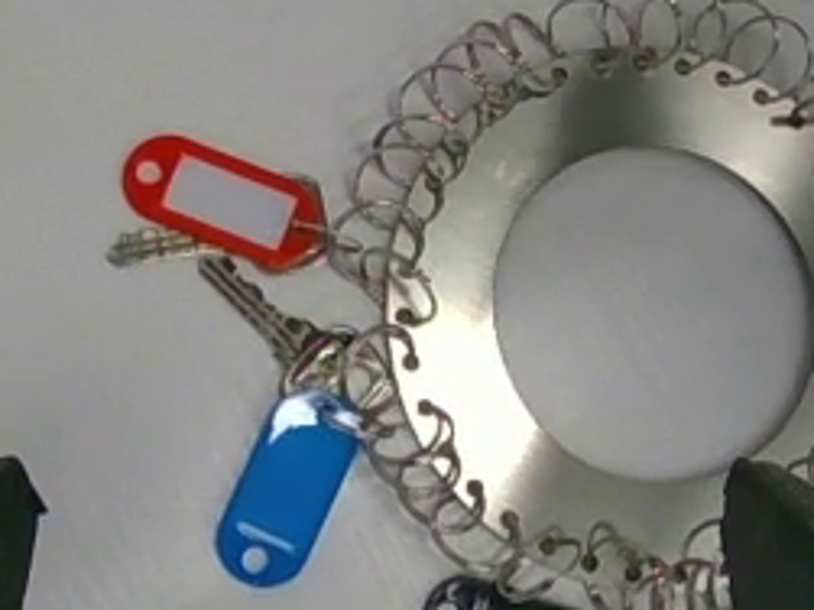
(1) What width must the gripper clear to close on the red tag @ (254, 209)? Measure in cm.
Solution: 2.2
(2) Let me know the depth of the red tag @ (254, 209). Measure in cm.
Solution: 30.6
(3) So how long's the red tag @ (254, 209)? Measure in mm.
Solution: 51
